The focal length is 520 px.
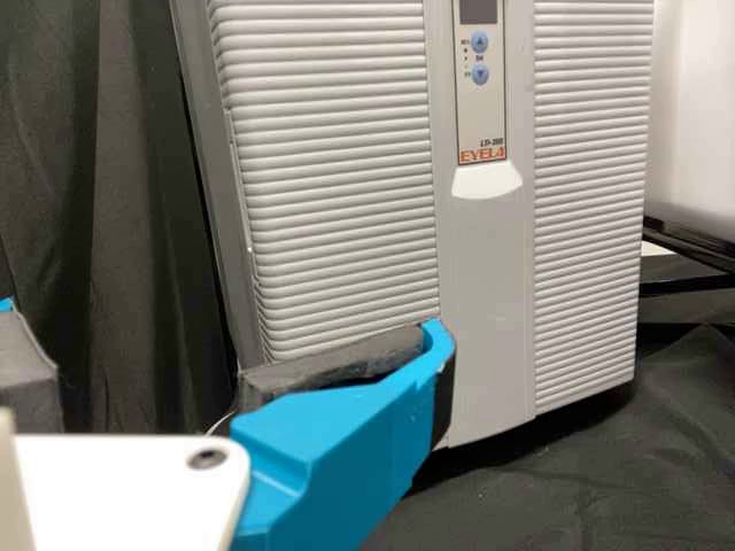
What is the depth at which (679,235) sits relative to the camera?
1.732 feet

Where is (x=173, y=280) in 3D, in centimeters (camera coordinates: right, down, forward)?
(-18.6, 0.9, 50.7)

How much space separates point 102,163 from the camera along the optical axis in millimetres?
475

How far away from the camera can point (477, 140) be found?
36.1 cm

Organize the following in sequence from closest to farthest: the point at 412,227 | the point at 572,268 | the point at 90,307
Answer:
1. the point at 412,227
2. the point at 572,268
3. the point at 90,307

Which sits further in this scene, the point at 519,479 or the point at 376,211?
the point at 519,479

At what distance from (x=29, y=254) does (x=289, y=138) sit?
12.40 inches

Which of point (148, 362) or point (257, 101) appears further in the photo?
point (148, 362)

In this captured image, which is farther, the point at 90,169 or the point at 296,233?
the point at 90,169

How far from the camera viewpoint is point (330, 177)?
12.85 inches

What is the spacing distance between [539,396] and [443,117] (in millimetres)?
240

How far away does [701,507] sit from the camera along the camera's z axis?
374 mm

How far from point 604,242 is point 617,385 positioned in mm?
135

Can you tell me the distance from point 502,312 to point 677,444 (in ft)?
0.62

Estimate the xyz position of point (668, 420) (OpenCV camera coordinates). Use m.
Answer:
(0.265, 0.130, 0.451)

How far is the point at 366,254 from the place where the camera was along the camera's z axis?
0.35 m

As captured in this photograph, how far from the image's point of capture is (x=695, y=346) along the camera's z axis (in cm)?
53.9

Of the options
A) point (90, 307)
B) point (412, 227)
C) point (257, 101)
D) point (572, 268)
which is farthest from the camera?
point (90, 307)

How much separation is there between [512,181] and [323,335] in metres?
0.18

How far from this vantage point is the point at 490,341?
0.40m

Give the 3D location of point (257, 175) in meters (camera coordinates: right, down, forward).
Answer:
(-0.064, -0.058, 0.310)

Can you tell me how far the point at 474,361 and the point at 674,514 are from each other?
0.576 feet

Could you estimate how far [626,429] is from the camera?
445mm
